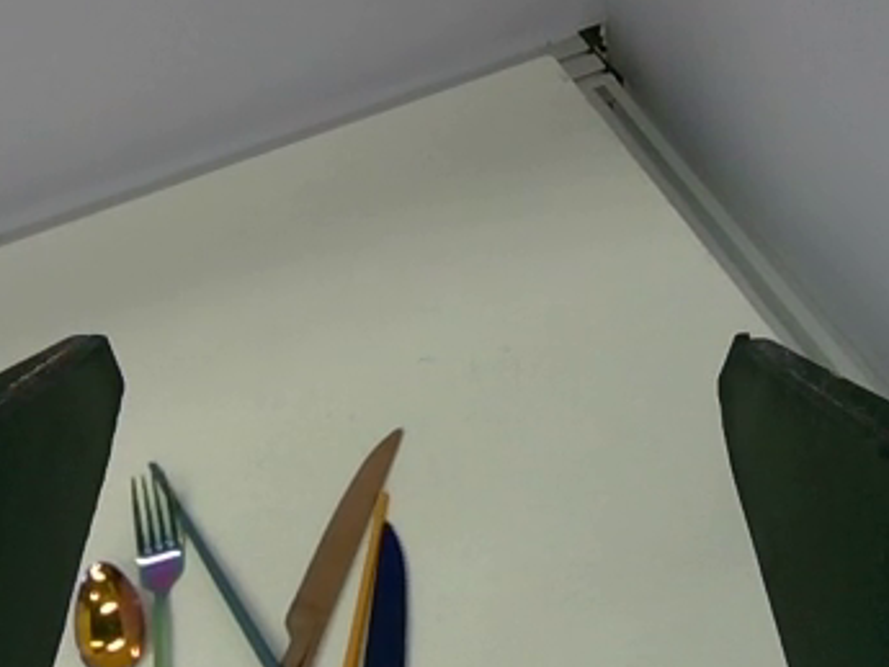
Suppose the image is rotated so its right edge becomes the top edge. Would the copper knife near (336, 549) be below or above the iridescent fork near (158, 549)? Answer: Above.
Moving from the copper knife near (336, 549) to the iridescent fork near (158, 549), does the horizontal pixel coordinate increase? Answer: No.
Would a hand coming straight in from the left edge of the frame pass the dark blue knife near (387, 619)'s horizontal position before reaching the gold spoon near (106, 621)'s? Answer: No.
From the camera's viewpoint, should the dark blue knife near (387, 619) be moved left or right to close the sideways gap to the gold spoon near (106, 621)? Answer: Left.
